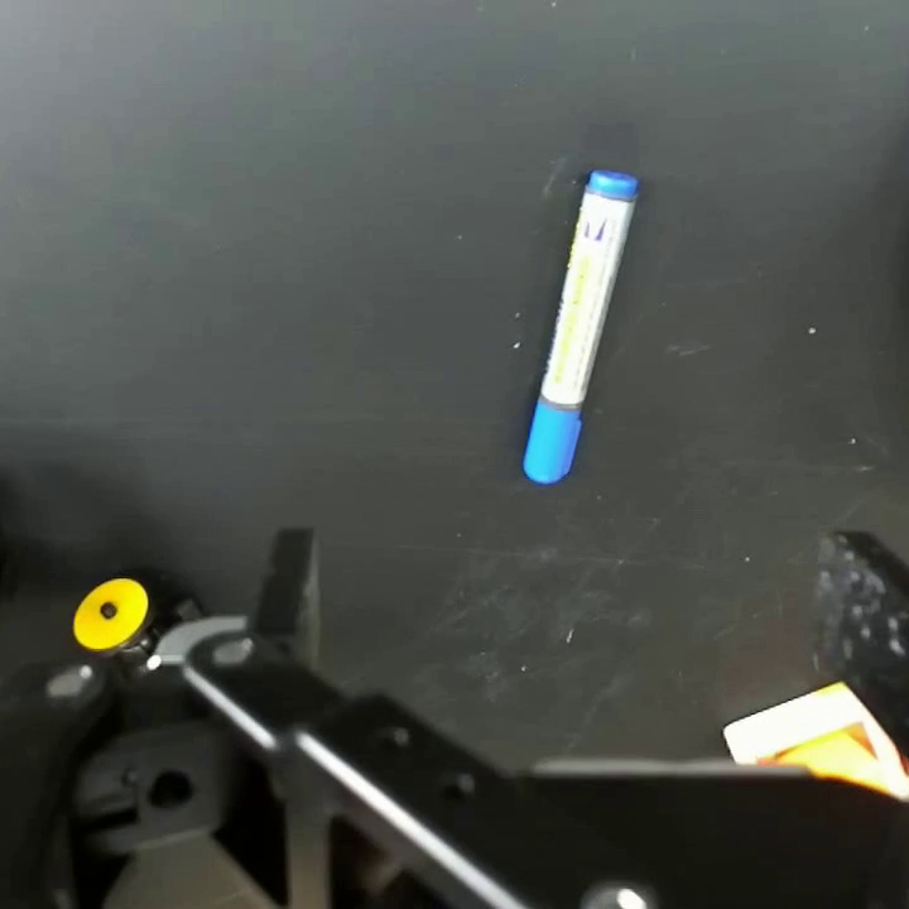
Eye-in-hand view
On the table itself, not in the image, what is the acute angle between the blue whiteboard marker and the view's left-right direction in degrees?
81
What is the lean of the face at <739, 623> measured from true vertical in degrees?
90
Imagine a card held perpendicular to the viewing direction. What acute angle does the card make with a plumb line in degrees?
61
